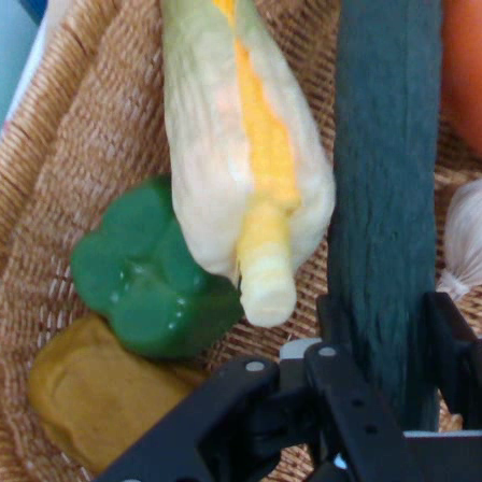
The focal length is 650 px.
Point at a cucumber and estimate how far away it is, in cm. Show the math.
Position in the image: (381, 263)
Endpoints: (335, 214), (434, 215)
Size in the image = √((434 - 335)² + (215 - 214)²) = 99 px
Actual size ≈ 2.9 cm
Distance = focal length · actual size / size in the image = 650 · 2.9 / 99 = 19.0 cm
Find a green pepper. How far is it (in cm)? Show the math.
Position in the image: (168, 309)
Endpoints: (107, 210), (195, 354)
Size in the image = √((195 - 107)² + (354 - 210)²) = 169 px
Actual size ≈ 7.1 cm
Distance = focal length · actual size / size in the image = 650 · 7.1 / 169 = 27.3 cm
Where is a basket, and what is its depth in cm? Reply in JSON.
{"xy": [84, 135], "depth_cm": 29.7}
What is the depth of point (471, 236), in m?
0.279
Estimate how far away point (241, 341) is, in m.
0.319
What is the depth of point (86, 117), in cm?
29.6
